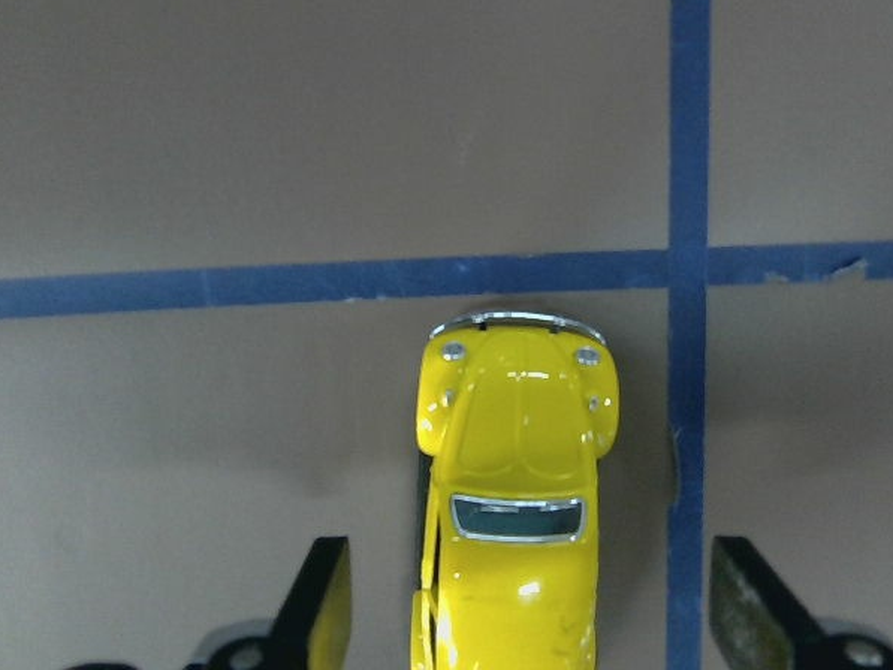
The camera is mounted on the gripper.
**Question:** What move do the gripper fingers need, in their own frame, to reach the yellow beetle car at [518, 400] (centimeters)? Number only. Use signs: + is right and down and forward.
**Answer:** (-0.3, -3.9, -0.4)

